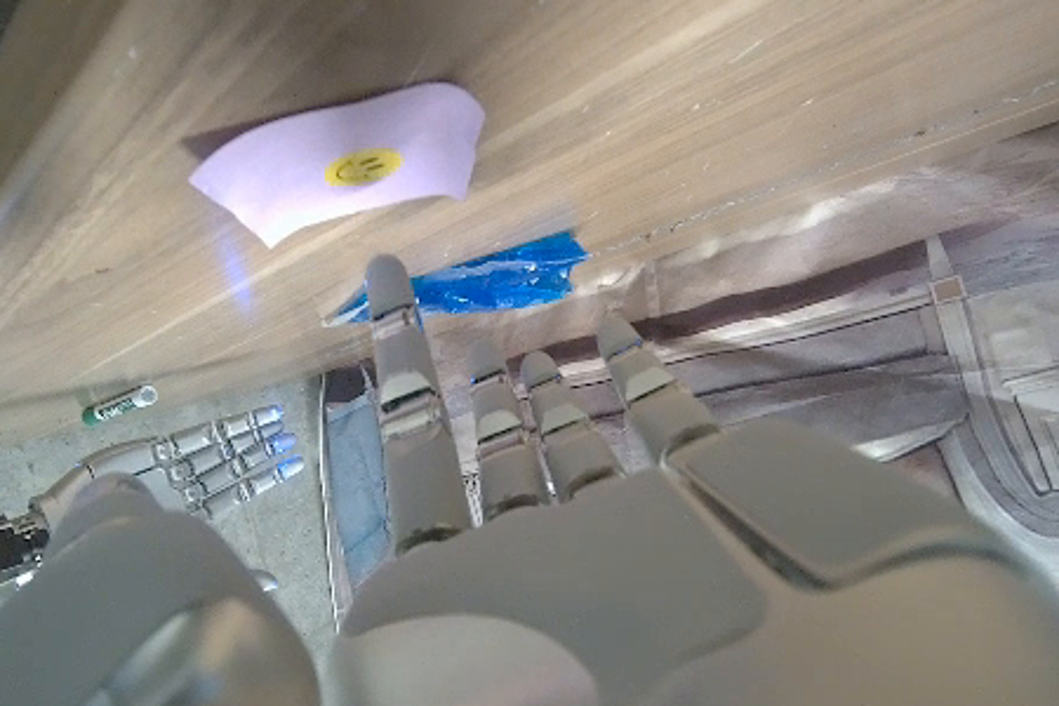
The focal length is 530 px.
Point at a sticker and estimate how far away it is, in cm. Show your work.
Pixel: (361, 165)
Edge pixels: (325, 177), (400, 158)
Apparent size = sqrt((400 - 325)^2 + (177 - 158)^2) = 77 px
Physical size ≈ 2.4 cm
Distance = focal length * physical size / apparent size = 530 * 2.4 / 77 = 16.5 cm
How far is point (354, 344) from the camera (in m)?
0.79
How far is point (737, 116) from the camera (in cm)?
22.2
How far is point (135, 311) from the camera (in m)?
0.26
